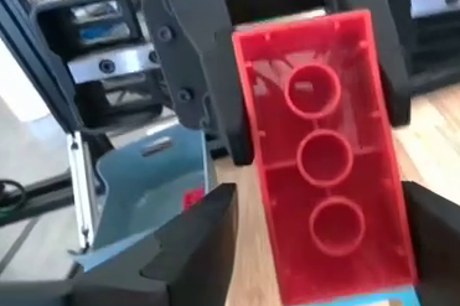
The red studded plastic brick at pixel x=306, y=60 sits 0.09 metres from the camera.
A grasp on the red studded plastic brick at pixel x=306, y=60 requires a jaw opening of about 0.03 metres.
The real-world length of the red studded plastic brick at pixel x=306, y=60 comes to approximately 0.06 metres.
